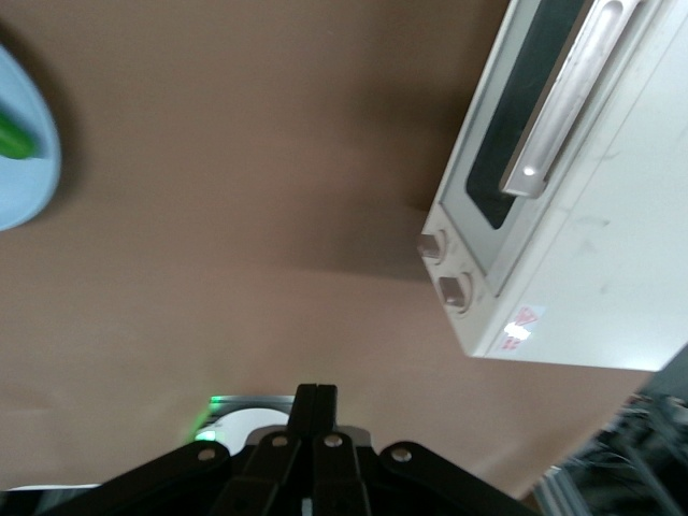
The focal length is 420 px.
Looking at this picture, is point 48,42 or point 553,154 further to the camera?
point 48,42

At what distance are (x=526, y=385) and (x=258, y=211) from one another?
0.57 metres

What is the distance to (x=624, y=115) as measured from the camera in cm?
23.6

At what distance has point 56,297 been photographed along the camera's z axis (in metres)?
0.50

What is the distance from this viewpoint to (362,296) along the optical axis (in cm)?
56.5

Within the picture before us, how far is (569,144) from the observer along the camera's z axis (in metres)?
0.26

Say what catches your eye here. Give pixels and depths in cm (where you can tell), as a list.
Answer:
- oven door (524,129)
- handle (569,102): 24.5 cm

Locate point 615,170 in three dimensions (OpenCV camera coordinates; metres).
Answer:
(0.166, -0.055, 0.256)

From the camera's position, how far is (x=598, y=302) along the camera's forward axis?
0.33m

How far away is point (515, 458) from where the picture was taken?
89.2cm

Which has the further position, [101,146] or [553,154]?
[101,146]

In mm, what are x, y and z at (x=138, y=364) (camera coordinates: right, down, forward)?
(-298, 151, 582)

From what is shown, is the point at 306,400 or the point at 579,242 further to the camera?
the point at 579,242

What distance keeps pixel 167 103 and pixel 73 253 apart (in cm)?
21.4

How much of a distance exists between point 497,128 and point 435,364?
42.1cm

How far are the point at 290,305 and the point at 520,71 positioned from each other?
37.9 centimetres

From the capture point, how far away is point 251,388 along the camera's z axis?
643 millimetres

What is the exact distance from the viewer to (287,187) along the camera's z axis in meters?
0.46
